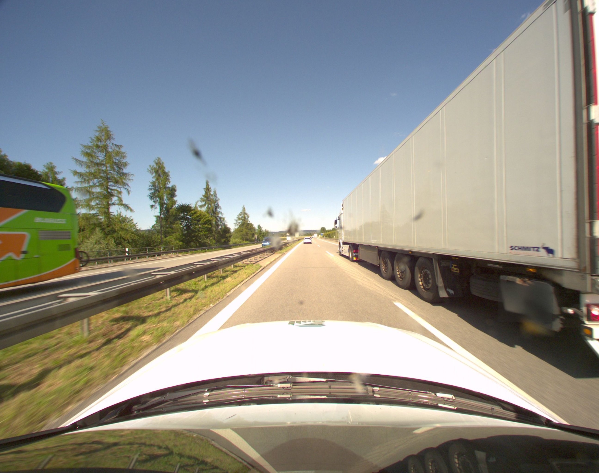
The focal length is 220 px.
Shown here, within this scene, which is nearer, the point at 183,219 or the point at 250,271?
the point at 250,271

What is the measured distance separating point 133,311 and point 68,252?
7508 millimetres

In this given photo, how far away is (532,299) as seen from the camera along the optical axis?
2.81m

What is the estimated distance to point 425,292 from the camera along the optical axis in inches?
202

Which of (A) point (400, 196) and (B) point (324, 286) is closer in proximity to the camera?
(A) point (400, 196)

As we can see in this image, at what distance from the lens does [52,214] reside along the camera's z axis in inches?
332

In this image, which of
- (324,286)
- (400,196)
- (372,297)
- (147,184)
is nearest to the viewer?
(372,297)

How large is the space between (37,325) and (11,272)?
25.9ft

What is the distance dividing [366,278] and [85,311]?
23.4ft

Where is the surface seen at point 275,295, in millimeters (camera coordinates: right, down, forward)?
(-731, 1549, 5782)

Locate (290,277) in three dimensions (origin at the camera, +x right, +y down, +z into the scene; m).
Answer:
(-0.48, 1.55, 8.23)

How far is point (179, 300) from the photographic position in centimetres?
542

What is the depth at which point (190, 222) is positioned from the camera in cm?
3379

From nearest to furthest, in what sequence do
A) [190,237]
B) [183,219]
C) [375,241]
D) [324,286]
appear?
[324,286] → [375,241] → [183,219] → [190,237]

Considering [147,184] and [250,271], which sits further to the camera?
[147,184]

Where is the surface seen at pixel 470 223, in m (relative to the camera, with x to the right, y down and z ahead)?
(2.63, -0.17, 3.54)

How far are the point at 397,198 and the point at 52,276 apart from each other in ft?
41.4

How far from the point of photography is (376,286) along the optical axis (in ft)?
21.7

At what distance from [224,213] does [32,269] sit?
43287 millimetres

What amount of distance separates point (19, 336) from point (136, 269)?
43.5 ft

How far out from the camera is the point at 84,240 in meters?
9.60

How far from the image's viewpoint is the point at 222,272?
8.72 metres

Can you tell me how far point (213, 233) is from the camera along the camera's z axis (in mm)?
38682
